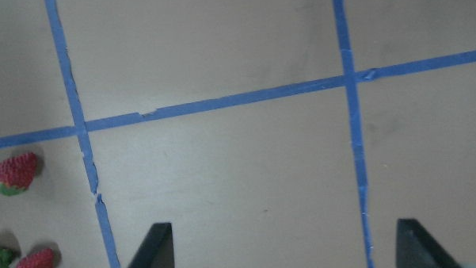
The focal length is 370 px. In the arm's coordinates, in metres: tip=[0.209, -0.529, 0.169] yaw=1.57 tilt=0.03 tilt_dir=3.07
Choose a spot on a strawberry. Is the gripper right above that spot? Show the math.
Strawberry: pixel (18, 168)
Spot straight below the gripper: (269, 147)
Gap right in the picture ~ -0.217 m
Gap up in the picture ~ -0.009 m
Picture right, in the arm's axes = (cos(yaw), sin(yaw)) = (cos(1.57), sin(1.57)) = (0.001, 1.000)
Picture up, in the arm's axes = (-sin(yaw), cos(yaw)) = (-1.000, 0.001)
Move = gap right * picture right + gap up * picture up = -0.217 * (0.001, 1.000) + (-0.009) * (-1.000, 0.001) = (0.009, -0.217) m
Target = tip + move = (0.209, -0.529) + (0.009, -0.217) = (0.218, -0.746) m
Length of the move = sqrt(0.009**2 + (-0.217)**2) = 0.217 m
Lined up (within 0.02 m)? 0.217 >= 0.02, so no
